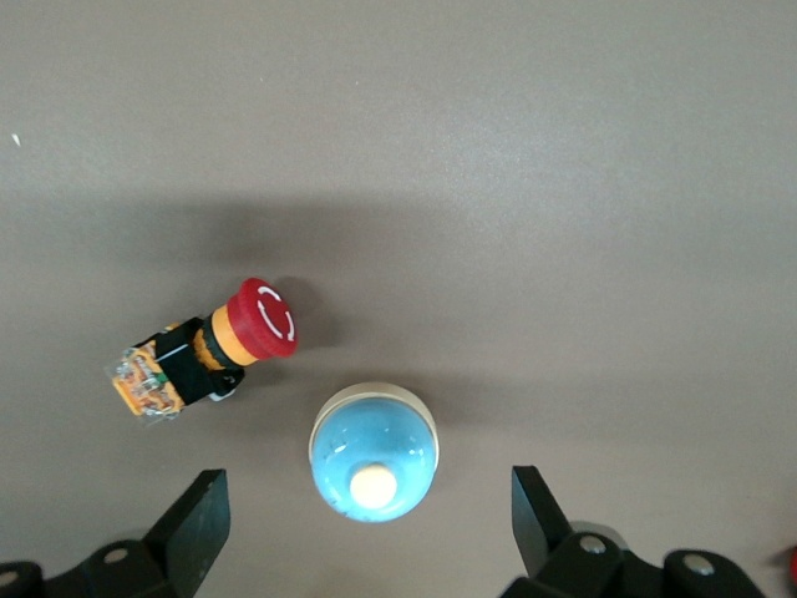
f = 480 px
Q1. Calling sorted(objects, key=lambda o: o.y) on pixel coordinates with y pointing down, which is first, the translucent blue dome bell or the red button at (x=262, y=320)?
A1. the red button

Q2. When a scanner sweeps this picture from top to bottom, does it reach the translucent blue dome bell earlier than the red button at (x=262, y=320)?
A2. no

